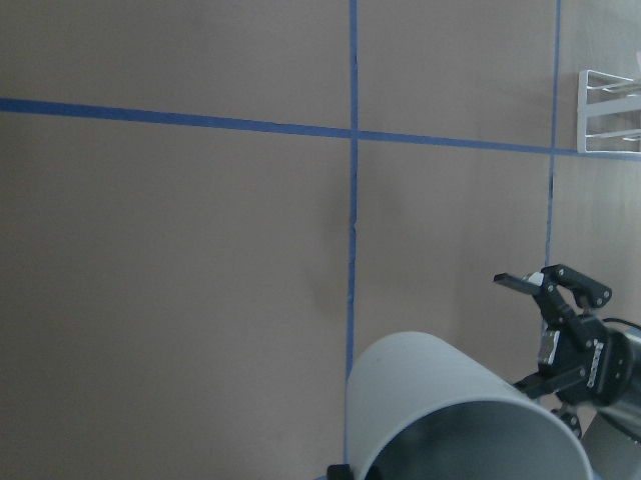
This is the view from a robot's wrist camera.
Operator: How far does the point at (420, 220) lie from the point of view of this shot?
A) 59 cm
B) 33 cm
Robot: A
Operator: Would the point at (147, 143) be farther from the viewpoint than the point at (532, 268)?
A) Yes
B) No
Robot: B
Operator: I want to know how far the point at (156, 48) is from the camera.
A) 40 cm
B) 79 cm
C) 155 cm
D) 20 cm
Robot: A
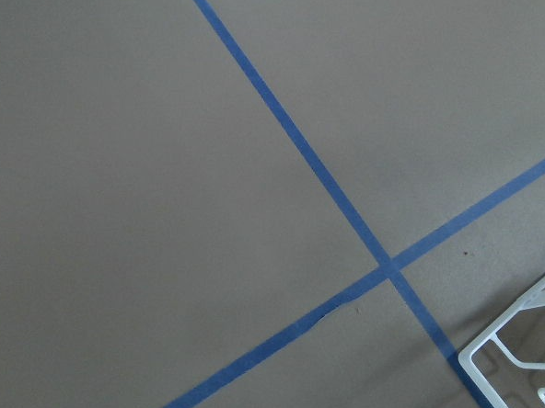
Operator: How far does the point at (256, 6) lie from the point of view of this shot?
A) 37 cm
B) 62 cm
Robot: A
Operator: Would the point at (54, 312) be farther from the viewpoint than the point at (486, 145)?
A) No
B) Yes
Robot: A
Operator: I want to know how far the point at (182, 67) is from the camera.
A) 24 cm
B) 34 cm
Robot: B
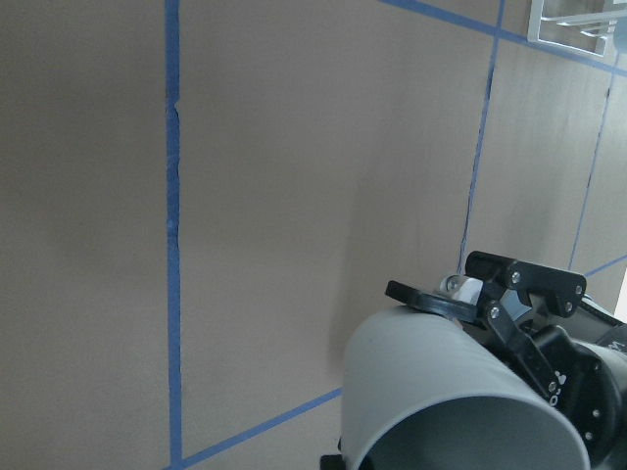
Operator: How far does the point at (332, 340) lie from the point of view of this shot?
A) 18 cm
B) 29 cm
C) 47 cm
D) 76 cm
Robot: C
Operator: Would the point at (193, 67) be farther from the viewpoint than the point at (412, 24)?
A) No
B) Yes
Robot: A
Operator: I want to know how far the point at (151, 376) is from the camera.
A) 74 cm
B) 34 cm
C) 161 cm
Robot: B
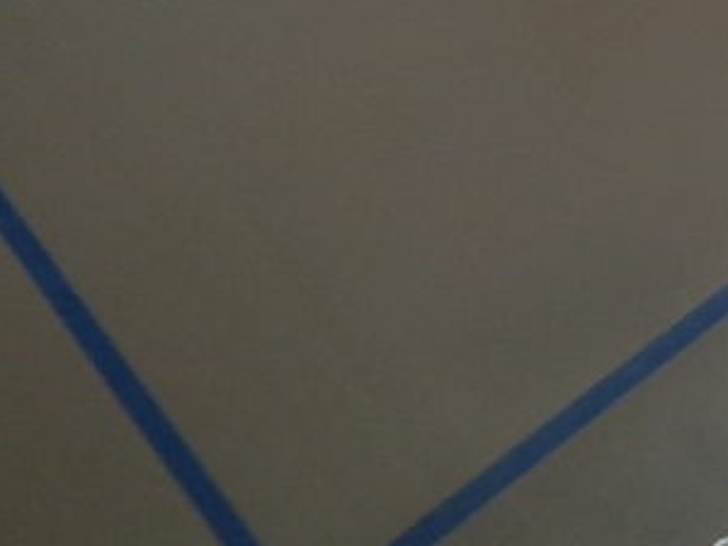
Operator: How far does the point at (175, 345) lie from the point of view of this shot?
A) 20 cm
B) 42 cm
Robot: B
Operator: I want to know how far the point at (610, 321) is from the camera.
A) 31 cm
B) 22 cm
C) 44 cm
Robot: C
